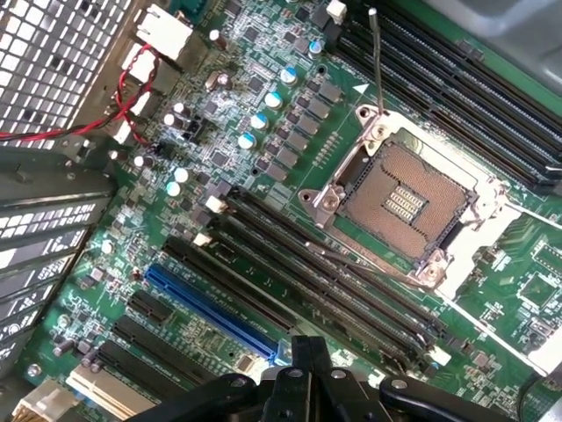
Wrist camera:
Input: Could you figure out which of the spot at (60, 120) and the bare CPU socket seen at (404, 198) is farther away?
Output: bare CPU socket seen at (404, 198)
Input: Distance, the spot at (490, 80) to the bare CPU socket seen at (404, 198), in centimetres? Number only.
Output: 7.5
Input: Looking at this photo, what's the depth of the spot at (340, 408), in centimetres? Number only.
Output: 8.6
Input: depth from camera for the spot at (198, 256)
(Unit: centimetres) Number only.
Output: 20.3
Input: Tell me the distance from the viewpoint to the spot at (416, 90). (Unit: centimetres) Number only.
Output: 18.7
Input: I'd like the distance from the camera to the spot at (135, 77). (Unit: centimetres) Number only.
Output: 17.0
